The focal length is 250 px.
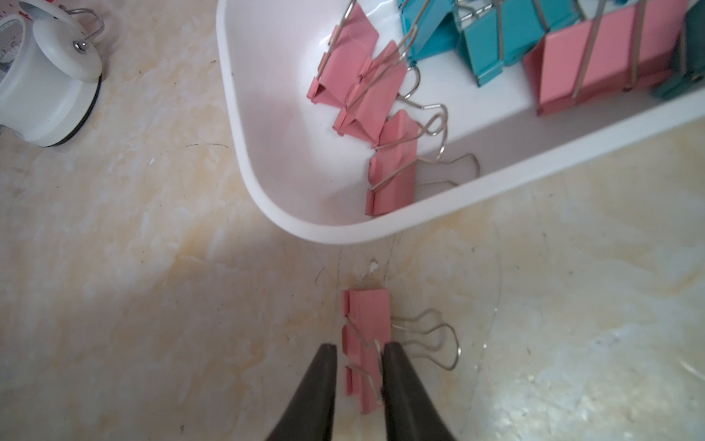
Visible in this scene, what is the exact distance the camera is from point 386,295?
0.425 ft

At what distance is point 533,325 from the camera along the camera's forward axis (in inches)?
4.58

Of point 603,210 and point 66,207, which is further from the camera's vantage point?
point 66,207

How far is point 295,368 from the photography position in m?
0.148

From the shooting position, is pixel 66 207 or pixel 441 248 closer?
pixel 441 248

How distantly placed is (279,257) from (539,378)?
0.151 m

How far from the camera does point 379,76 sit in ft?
0.474

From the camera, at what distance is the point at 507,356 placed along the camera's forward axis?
0.385 ft

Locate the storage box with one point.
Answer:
(233,114)

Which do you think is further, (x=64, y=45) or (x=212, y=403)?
(x=64, y=45)

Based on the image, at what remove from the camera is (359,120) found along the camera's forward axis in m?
0.138

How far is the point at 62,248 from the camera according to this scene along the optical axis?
24.1 centimetres

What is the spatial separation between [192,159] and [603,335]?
0.919 feet

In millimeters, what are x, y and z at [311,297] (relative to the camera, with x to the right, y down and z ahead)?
(-27, 46, 153)

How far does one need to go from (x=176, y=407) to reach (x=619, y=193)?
28.6cm

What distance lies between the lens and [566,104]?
4.62 inches

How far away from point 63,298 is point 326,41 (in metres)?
0.316

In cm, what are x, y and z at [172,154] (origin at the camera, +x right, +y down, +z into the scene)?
(-16.0, -5.2, 21.5)
